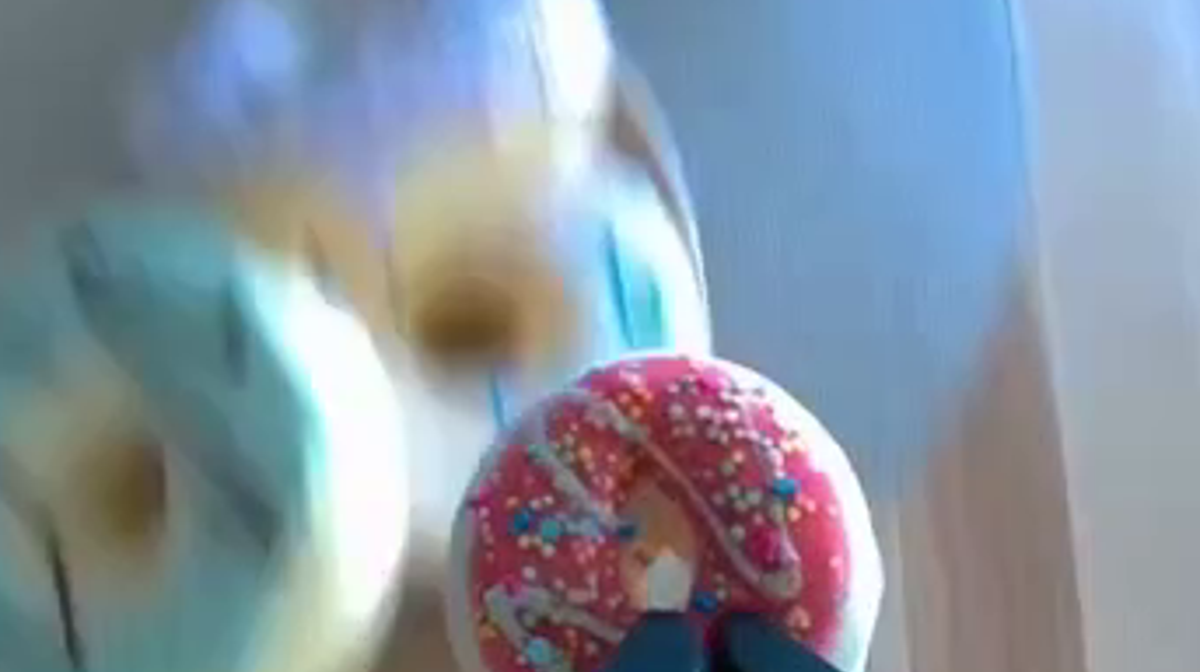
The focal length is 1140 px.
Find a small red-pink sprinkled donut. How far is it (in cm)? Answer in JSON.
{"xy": [666, 495], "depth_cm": 11.0}
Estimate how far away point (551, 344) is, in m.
0.189
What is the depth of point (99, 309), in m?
0.160
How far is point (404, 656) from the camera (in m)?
0.195
